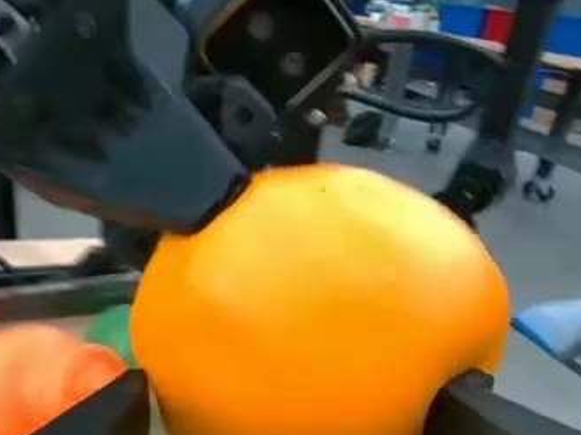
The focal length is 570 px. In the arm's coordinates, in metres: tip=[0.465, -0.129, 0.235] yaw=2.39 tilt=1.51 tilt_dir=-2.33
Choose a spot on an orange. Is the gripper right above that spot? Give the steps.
Orange: at (319, 346)
Where the gripper would land: (284, 387)
Offset right in the image ≈ 0.002 m
Offset up in the image ≈ -0.011 m (measured parallel to the ground, though from here the point appears above the landing spot)
Image right, in the arm's axes = (cos(yaw), sin(yaw)) = (cos(2.39), sin(2.39)) = (-0.731, 0.683)
Image up, in the arm's axes = (-sin(yaw), cos(yaw)) = (-0.683, -0.731)
Move = offset right × image right + offset up × image up = 0.002 × (-0.731, 0.683) + (-0.011) × (-0.683, -0.731) = (0.006, 0.009) m
Target = tip + move = (0.465, -0.129) + (0.006, 0.009) = (0.471, -0.120) m
Distance to move = √(0.006² + 0.009²) = 0.011 m
Lined up (within 0.02 m)? 0.011 < 0.02, so yes
